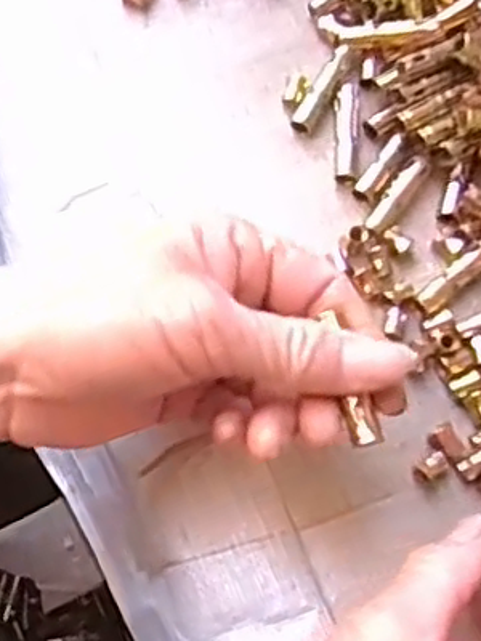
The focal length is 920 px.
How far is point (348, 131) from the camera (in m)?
0.356
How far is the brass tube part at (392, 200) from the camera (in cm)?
34.9
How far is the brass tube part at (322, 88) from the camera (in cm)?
36.5
